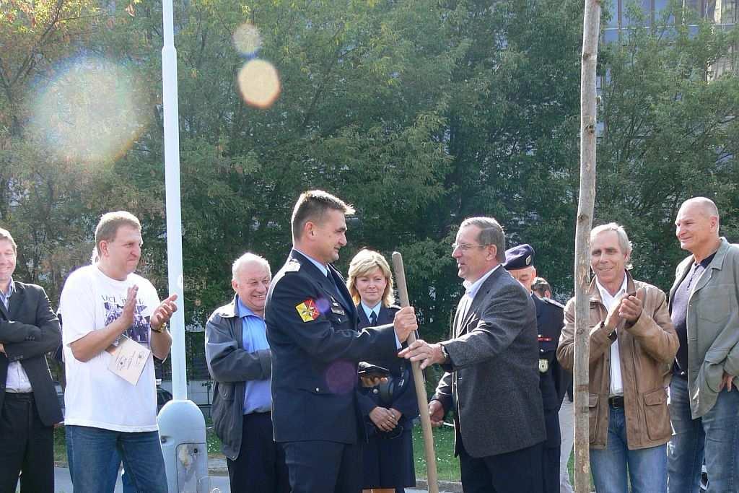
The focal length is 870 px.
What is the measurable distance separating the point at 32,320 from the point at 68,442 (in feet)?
3.52

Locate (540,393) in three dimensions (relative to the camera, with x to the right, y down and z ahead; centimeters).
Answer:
(98, 84, 498)

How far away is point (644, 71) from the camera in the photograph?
22844mm

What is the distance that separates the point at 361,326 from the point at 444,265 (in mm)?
13643

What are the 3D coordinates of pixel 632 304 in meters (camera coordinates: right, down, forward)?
(1.37, 0.30, 4.54)

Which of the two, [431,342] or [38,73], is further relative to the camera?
[431,342]

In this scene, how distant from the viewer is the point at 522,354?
4.77 meters

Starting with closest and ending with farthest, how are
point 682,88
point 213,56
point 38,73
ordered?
1. point 38,73
2. point 213,56
3. point 682,88

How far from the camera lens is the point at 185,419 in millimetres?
6387

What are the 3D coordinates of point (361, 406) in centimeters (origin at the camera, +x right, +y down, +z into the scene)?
(-4, 84, 459)

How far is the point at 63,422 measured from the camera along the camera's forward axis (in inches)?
208

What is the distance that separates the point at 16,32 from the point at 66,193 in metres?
2.57

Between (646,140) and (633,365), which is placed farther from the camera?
(646,140)

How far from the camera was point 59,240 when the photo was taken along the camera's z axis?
46.1 feet

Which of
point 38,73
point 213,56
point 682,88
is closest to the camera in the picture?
point 38,73

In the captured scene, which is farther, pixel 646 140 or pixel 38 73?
pixel 646 140

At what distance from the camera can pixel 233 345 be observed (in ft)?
18.3

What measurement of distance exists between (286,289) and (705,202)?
2.73 metres

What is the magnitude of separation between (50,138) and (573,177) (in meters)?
12.9

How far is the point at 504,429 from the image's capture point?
4.61m

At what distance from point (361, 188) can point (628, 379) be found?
13408 mm

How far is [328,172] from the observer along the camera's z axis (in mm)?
18156

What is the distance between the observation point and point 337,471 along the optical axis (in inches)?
166
